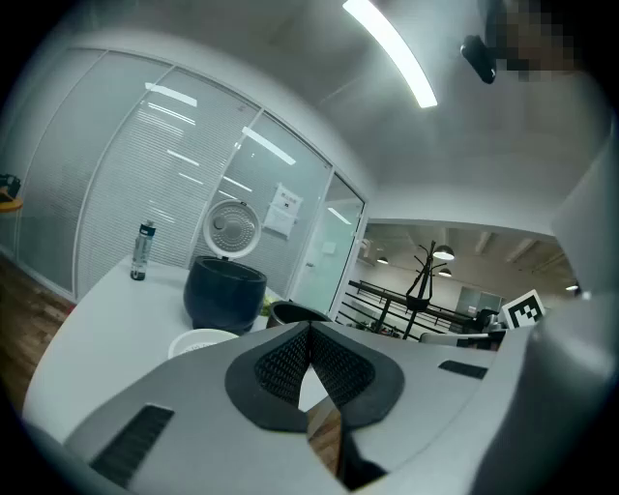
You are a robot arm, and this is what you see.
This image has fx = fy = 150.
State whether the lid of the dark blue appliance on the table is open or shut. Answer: Open
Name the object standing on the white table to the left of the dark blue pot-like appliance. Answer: A bottle is standing on the table to the left of the appliance.
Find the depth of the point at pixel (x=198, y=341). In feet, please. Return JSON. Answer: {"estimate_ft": 1}
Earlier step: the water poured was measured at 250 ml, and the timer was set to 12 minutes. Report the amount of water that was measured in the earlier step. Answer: The amount of water measured was 250 ml.
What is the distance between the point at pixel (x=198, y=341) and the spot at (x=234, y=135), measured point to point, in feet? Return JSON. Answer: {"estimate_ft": 5}
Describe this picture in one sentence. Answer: A wrist or gripper camera with a fisheye view shows dark gripper fingers in front of a white table holding a dark blue pot-like appliance and a bottle, with glass partitions and an open office area behind.
